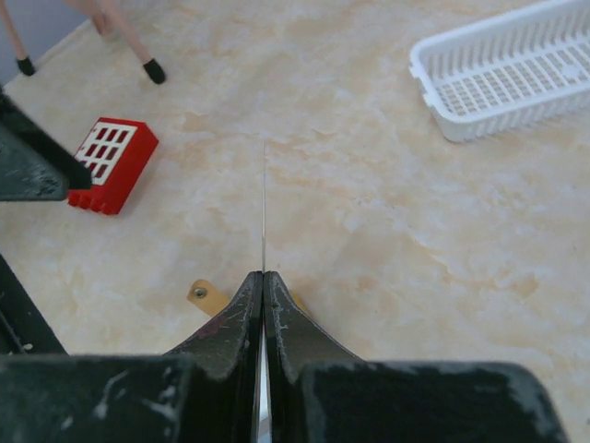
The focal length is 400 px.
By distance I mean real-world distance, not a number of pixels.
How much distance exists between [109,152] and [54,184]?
218 mm

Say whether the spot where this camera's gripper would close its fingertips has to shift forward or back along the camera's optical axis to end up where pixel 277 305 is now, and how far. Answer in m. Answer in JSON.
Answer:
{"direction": "back", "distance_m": 0.043}

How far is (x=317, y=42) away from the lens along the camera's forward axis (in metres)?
0.46

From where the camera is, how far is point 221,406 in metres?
0.04

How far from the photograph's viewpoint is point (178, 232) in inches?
14.66

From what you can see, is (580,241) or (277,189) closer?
(580,241)

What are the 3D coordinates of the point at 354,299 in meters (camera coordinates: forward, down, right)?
(0.310, 0.060, 0.045)

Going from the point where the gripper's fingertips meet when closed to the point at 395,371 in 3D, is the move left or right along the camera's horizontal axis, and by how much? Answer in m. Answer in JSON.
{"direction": "right", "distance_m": 0.020}

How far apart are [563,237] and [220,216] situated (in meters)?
0.28

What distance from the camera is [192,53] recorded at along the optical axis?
49.8 cm

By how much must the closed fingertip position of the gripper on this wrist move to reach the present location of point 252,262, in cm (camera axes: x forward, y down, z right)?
(19.4, 1.4, -2.6)

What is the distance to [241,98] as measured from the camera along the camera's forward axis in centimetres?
44.3

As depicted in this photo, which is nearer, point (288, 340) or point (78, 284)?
point (288, 340)

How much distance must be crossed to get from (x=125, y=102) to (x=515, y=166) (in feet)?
1.41

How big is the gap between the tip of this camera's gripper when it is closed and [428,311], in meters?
0.19

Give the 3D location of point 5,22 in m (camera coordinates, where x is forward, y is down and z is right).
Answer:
(0.490, -0.256, -0.372)

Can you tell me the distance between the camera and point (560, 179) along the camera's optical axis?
326mm

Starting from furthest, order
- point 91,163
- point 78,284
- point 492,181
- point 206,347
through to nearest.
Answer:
point 91,163 → point 78,284 → point 492,181 → point 206,347

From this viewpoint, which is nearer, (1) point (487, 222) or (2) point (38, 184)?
(2) point (38, 184)

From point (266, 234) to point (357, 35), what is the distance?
0.860 feet

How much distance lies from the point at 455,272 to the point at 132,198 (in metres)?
0.31

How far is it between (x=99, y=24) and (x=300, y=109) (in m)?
0.32

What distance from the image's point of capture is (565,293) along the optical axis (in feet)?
0.93

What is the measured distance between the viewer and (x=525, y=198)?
1.063ft

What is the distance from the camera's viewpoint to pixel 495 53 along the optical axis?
391mm

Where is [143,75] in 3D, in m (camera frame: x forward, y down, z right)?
(0.498, -0.186, -0.194)

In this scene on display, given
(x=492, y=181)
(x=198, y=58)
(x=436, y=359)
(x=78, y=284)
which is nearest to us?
(x=436, y=359)
